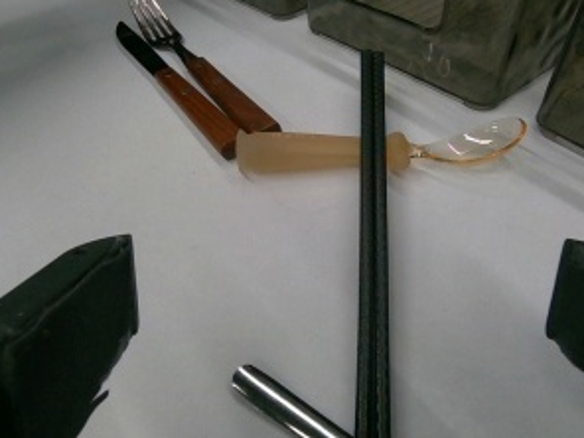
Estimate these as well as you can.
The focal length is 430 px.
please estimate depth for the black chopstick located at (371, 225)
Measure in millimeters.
Approximately 166 mm.
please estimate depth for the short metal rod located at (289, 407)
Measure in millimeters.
Approximately 131 mm.
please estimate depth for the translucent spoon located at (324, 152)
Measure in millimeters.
Approximately 196 mm.
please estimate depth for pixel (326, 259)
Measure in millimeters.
Approximately 169 mm.
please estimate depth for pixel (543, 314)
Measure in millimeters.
Approximately 143 mm.
